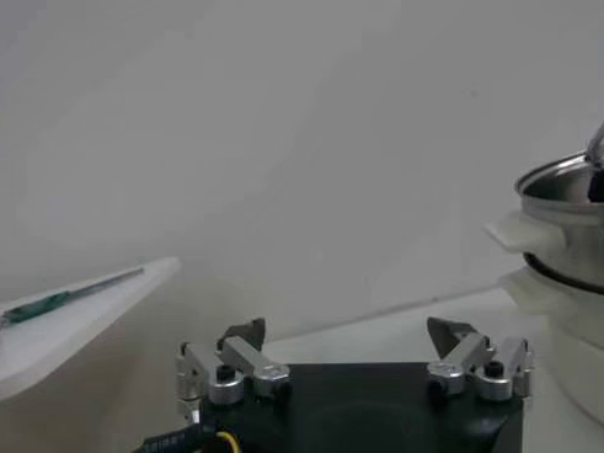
Input: Give the range difference of the surface at [80, 424] relative to the surface at [230, 241]. (Unit: mm) Just the number.
Output: 126
Input: Guess how far the surface at [229, 133] is from the lens. (Unit: mm) Just the number.
Output: 656
Input: What's the z-distance of the surface at [239, 48] from the camera in mm? Just the number.
Output: 626
Input: Tell me the distance between the camera and the surface at [240, 168]. (Unit: mm) Just the number.
Output: 668
Input: What's the distance between the surface at [229, 133] and the surface at [239, 48] in mm? Just the number.
Output: 129
